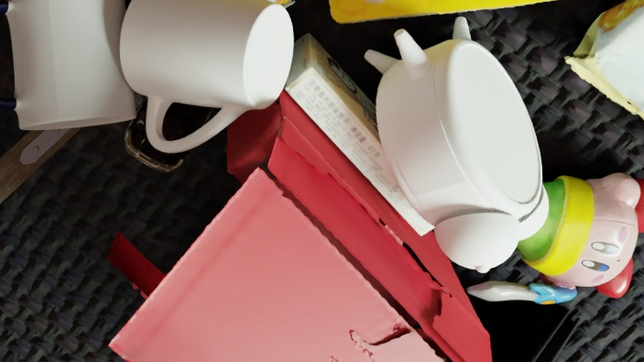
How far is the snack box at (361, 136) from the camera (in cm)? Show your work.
Edges: (291, 70), (433, 228)
Physical size ≈ 15.4 cm
Apparent size = √((433 − 291)² + (228 − 70)²) = 212 px
Focal length ≈ 840 px
Distance = focal length × physical size / apparent size = 840 × 15.4 / 212 = 61.0 cm
